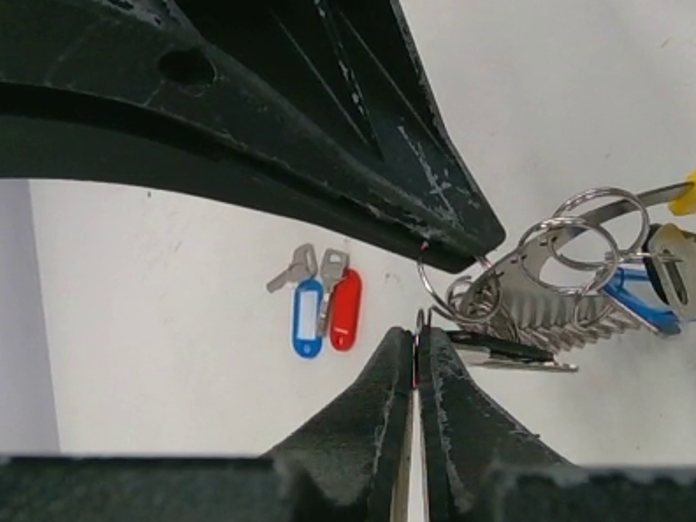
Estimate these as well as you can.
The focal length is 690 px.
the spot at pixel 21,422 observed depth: 72.7 centimeters
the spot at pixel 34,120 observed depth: 12.3 centimeters
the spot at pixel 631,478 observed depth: 3.2 centimeters
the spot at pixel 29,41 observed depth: 10.9 centimeters
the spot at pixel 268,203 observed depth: 14.8 centimeters
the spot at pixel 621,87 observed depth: 28.8 centimeters
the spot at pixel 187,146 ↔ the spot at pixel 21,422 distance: 68.6 centimeters
